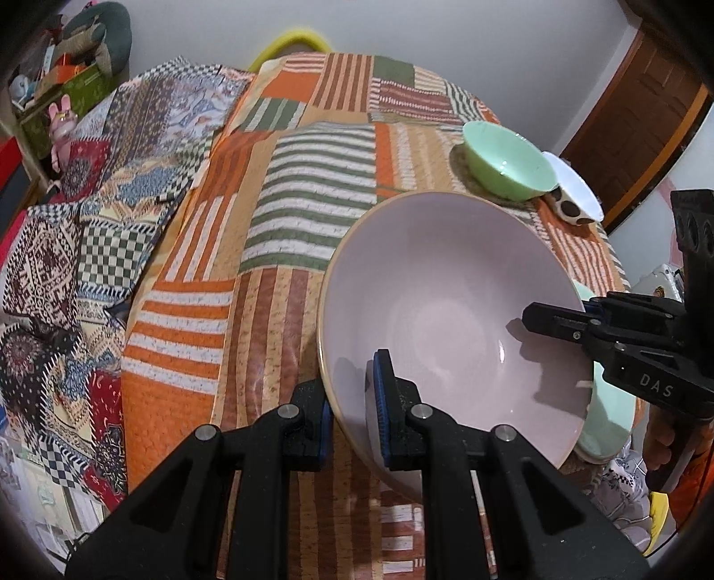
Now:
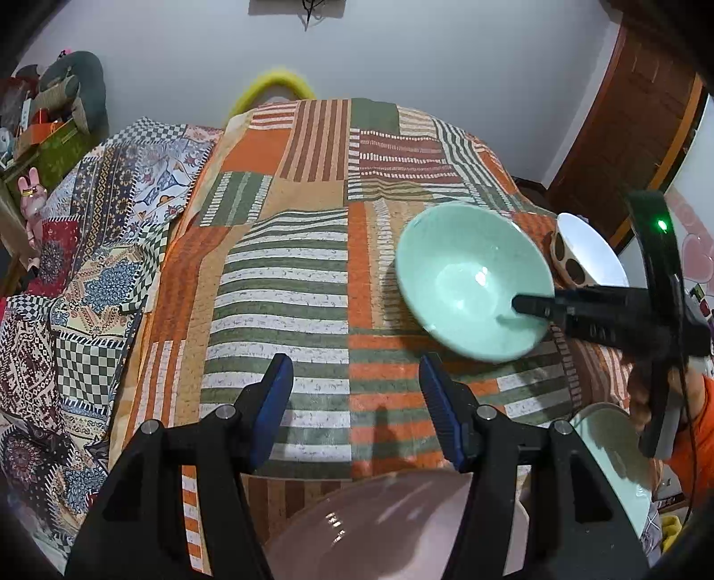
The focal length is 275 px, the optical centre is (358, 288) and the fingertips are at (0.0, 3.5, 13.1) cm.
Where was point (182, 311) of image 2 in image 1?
[233, 177]
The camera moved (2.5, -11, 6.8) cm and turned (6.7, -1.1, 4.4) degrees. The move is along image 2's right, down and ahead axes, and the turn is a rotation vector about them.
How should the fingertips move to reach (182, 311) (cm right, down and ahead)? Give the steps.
Match in image 1: (233, 177)
Lens distortion: too large to triangulate
Estimated depth ≈ 23.5 cm
Right of the camera ≈ -17.8 cm
Down from the camera ≈ 2.4 cm
Offset = (right, down, depth) - fingertips = (-17.8, 2.4, 23.5) - (0.0, 3.5, 13.1) = (-17.8, -1.1, 10.4) cm
Would the fingertips close on that exact spot? no
